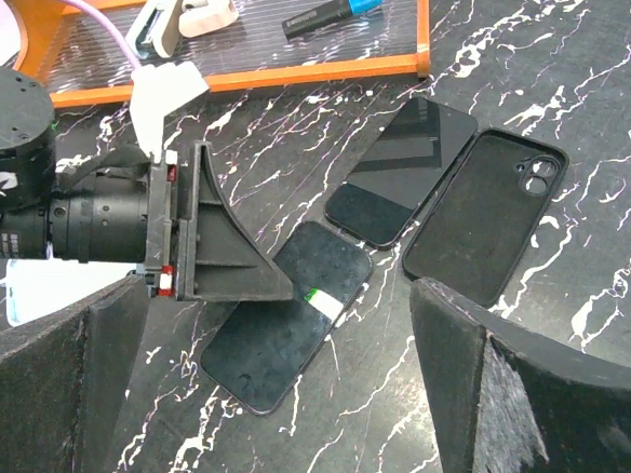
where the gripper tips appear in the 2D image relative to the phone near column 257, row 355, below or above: above
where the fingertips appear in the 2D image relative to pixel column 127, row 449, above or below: above
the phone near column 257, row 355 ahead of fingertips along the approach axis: 7.4 cm
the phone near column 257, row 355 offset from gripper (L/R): 2.4 cm left
